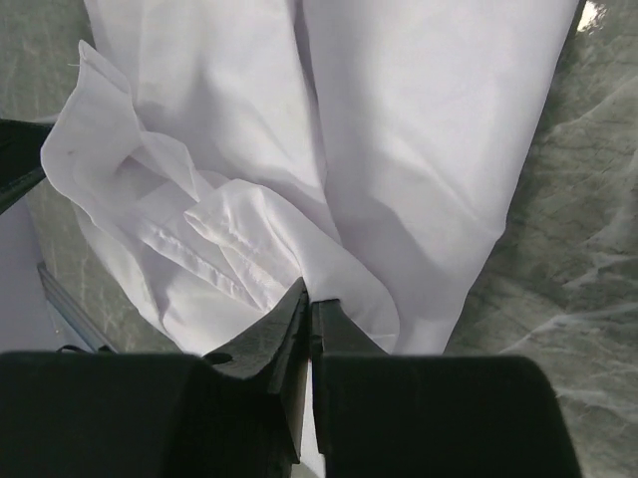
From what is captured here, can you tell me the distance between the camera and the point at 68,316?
61.6 cm

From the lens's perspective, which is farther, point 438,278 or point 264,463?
point 438,278

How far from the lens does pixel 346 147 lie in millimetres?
166

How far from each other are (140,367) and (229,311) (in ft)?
0.54

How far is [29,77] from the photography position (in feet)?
1.22

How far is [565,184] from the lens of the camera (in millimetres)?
128

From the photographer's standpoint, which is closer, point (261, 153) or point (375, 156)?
point (375, 156)

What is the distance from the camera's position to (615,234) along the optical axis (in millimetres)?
125

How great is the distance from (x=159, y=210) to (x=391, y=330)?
0.13 m

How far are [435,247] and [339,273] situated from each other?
0.04 metres

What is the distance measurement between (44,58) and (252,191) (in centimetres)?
30.4

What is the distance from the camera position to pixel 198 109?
0.20 meters

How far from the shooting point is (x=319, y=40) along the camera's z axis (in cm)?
15.6

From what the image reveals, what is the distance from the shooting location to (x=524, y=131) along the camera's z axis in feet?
0.41

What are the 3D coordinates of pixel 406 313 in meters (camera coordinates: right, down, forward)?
(0.035, 0.033, 0.171)

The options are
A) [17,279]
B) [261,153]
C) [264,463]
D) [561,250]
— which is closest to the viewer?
[264,463]

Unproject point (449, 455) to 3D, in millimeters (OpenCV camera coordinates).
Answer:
(9, 16, 29)

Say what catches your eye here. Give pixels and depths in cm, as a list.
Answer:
- white shirt (419, 129): 14.6 cm
